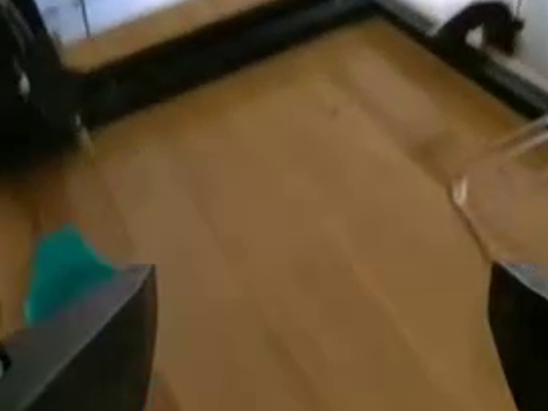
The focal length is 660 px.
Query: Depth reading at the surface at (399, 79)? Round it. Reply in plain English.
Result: Looks like 0.57 m.
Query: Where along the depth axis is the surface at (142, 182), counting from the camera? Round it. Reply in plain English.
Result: Around 0.53 m.
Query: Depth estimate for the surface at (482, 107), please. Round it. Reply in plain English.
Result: 0.52 m.
